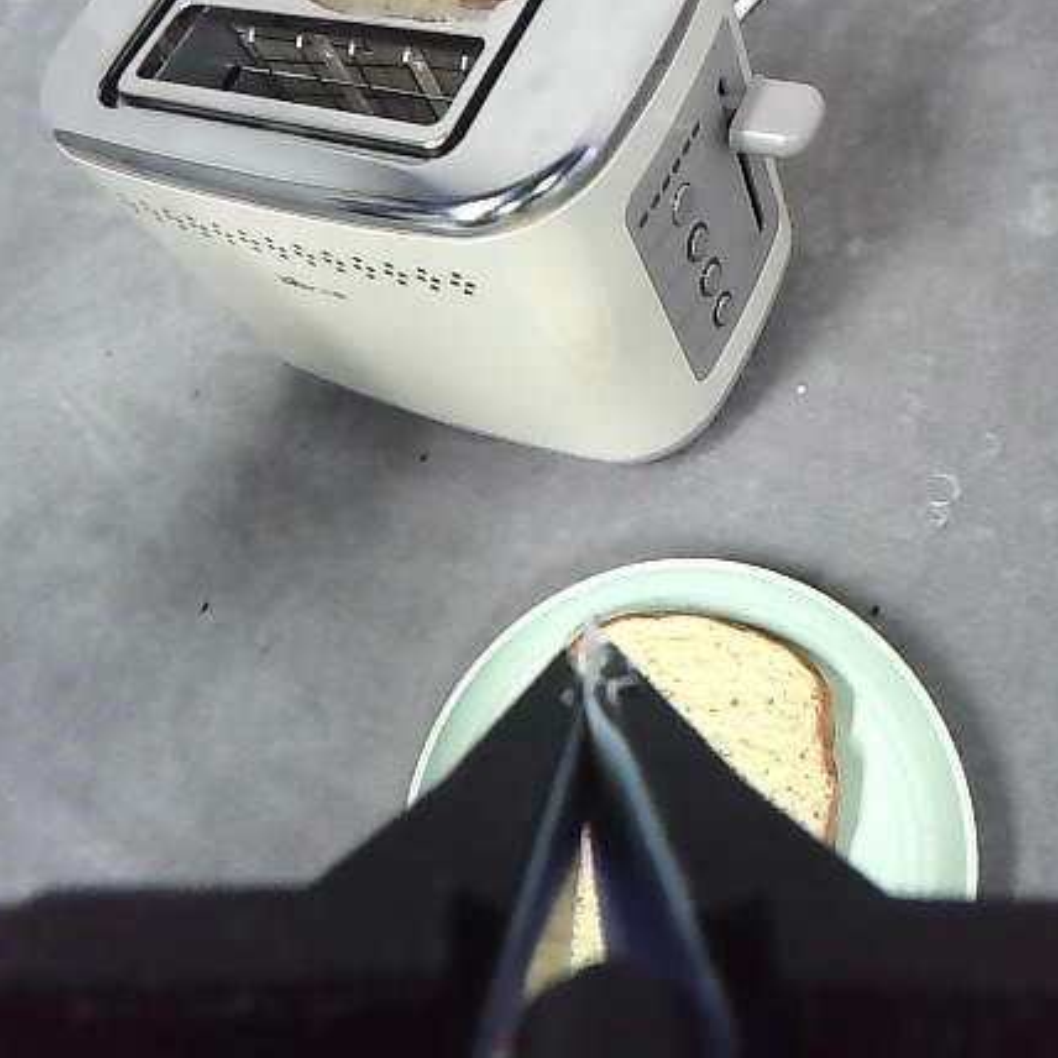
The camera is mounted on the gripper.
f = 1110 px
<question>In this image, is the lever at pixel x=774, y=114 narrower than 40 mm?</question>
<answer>yes</answer>
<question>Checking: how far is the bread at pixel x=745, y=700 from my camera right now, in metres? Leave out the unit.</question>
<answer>0.399</answer>
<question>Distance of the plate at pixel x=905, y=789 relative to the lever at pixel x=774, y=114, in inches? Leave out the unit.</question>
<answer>9.3</answer>
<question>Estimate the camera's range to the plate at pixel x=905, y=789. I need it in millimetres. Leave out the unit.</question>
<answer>385</answer>
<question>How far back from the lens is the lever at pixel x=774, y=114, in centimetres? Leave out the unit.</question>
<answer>37.9</answer>
